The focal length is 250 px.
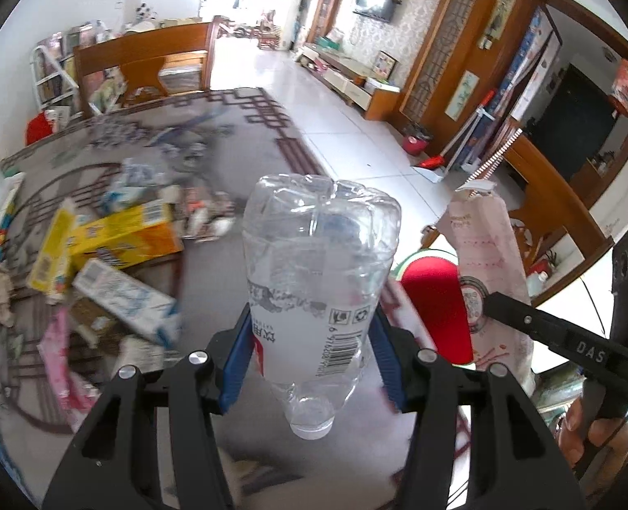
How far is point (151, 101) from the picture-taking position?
455 millimetres

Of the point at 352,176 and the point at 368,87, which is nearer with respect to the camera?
the point at 352,176

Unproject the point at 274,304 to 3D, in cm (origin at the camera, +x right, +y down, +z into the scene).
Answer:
(-1.4, 1.7, 8.7)

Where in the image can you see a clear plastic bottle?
(316, 274)

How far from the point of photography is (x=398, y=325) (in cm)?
28.2

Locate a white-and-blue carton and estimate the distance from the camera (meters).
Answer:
(126,299), 0.175 meters

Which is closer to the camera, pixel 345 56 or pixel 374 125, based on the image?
pixel 374 125

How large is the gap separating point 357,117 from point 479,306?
2.59m

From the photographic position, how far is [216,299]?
0.830 ft

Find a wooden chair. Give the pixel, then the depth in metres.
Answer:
[147,72], 0.419 metres

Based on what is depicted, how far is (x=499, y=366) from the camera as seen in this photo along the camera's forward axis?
63 mm

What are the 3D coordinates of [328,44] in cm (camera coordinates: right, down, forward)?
(21.2, -296.3, 266.5)

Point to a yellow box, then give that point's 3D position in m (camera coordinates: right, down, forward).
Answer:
(126,237), at (-0.192, -0.016, 0.208)

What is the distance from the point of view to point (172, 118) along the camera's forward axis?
42.2cm

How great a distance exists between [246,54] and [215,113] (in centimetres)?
413.1

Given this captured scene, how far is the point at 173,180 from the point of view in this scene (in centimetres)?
32.7

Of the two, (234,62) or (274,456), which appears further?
(234,62)

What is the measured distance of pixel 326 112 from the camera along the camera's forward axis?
2.19 metres

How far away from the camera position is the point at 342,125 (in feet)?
6.88

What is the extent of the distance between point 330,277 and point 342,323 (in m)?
0.02

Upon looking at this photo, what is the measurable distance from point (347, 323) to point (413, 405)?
38 millimetres
